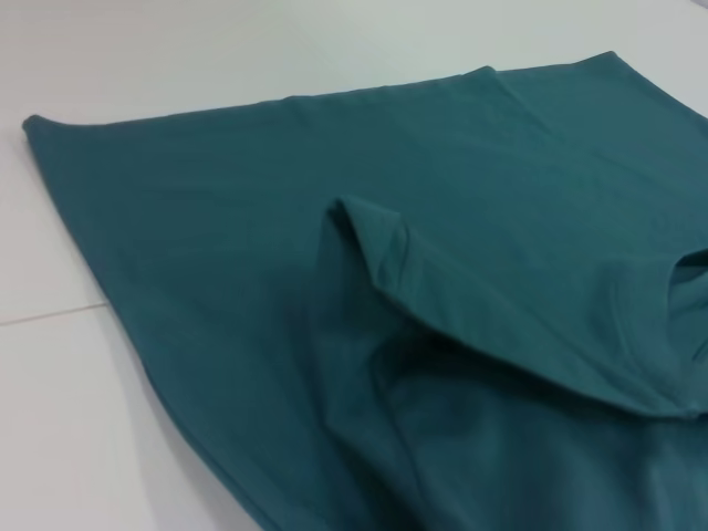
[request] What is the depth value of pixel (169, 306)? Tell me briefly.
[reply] From where the picture was taken, pixel (169, 306) is about 31.9 cm away.
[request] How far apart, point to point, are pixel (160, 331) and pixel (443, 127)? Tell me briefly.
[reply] Pixel (160, 331) and pixel (443, 127) are 28.7 cm apart.
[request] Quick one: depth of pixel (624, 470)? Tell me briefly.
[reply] Looking through the camera, pixel (624, 470) is about 28.8 cm away.
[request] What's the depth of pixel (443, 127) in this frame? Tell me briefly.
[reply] In this image, the depth of pixel (443, 127) is roughly 50.7 cm.
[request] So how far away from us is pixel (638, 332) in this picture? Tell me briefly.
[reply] The camera sees pixel (638, 332) at a depth of 35.9 cm.
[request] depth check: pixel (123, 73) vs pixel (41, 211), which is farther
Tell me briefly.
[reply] Between pixel (123, 73) and pixel (41, 211), the greater distance from the camera belongs to pixel (123, 73).
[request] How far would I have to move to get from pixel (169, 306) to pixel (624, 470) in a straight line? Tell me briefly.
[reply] distance from pixel (169, 306) to pixel (624, 470) is roughly 21.4 cm
